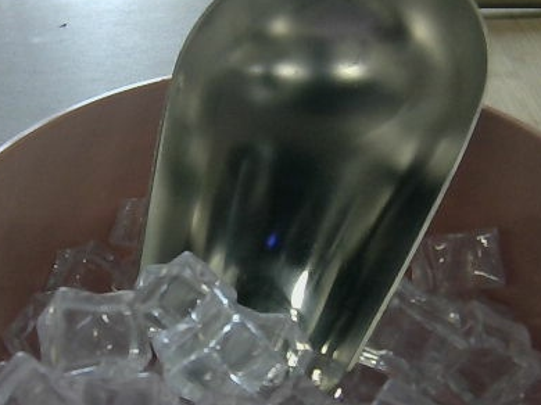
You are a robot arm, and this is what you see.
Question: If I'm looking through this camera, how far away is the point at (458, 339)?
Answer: 8.5 in.

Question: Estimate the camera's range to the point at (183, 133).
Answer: 8.5 in.

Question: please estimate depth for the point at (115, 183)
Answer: 9.5 in.

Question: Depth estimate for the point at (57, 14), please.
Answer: 22.5 in.

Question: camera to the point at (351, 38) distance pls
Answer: 8.0 in.

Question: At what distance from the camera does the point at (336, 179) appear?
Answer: 8.0 in.

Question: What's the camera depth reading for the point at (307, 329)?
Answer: 7.9 in.

